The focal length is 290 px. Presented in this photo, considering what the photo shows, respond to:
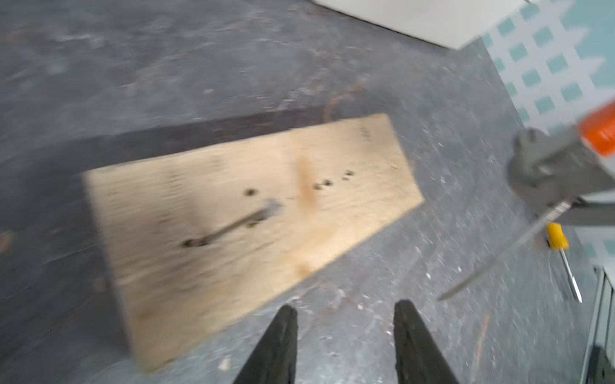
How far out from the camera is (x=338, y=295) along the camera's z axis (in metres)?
0.215

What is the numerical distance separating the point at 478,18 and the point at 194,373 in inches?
18.21

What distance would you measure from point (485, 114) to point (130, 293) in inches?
20.28

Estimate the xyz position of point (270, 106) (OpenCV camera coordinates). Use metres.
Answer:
(-0.028, -0.064, 0.228)

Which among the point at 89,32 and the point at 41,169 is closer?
the point at 41,169

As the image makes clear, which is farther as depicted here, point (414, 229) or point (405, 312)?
point (414, 229)

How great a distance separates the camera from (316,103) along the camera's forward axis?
0.254 meters

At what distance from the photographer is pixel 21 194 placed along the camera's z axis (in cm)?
14.8

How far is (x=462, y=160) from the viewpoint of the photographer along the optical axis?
362mm

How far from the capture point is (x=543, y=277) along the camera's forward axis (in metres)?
0.388

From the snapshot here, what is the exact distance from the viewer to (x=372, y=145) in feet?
0.718

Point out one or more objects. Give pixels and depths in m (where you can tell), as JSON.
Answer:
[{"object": "wood board", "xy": [179, 287], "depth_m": 0.134}, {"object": "nail", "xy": [504, 253]}]

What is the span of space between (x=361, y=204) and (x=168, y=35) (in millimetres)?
172

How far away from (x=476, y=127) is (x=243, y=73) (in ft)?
1.213

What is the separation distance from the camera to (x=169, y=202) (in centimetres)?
13.9

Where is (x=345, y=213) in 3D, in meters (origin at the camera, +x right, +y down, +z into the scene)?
(0.026, 0.013, 0.188)

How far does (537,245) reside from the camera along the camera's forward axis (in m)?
0.406

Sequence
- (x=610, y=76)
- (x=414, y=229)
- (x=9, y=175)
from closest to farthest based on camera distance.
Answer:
(x=9, y=175), (x=414, y=229), (x=610, y=76)
